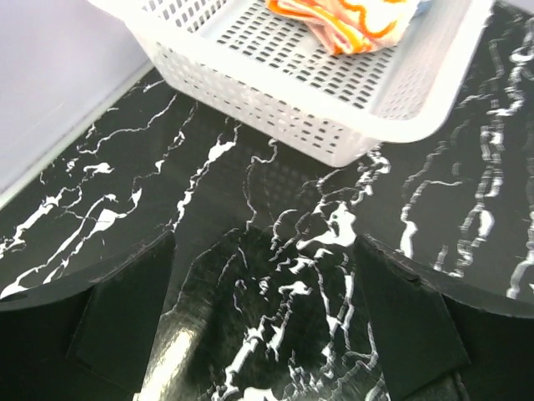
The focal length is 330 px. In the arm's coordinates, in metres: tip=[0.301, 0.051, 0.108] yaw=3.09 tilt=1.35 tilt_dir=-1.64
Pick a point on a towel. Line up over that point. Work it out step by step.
Towel: pixel (349, 27)
Where the gripper would land: (254, 293)
Offset right in the picture ~ 0.084 m
Offset up in the picture ~ 0.250 m
Picture right, in the arm's axes = (cos(yaw), sin(yaw)) = (cos(3.09), sin(3.09)) = (-0.999, 0.052)
Picture up, in the arm's axes = (-sin(yaw), cos(yaw)) = (-0.052, -0.999)
Move = offset right * picture right + offset up * picture up = 0.084 * (-0.999, 0.052) + 0.250 * (-0.052, -0.999) = (-0.097, -0.245) m
Goal = tip + move = (0.301, 0.051) + (-0.097, -0.245) = (0.204, -0.194) m
Length of the move = sqrt((-0.097)**2 + (-0.245)**2) = 0.264 m
Lined up before the move (within 0.02 m)? 0.264 >= 0.02, so no
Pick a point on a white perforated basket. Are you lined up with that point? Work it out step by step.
White perforated basket: pixel (253, 63)
Where the gripper would land: (254, 293)
Offset right in the picture ~ -0.009 m
Offset up in the picture ~ 0.113 m
Picture right, in the arm's axes = (cos(yaw), sin(yaw)) = (cos(3.09), sin(3.09)) = (-0.999, 0.052)
Picture up, in the arm's axes = (-sin(yaw), cos(yaw)) = (-0.052, -0.999)
Move = offset right * picture right + offset up * picture up = -0.009 * (-0.999, 0.052) + 0.113 * (-0.052, -0.999) = (0.003, -0.113) m
Goal = tip + move = (0.301, 0.051) + (0.003, -0.113) = (0.304, -0.062) m
Length of the move = sqrt(0.003**2 + (-0.113)**2) = 0.113 m
Lined up (within 0.02 m)? 0.113 >= 0.02, so no
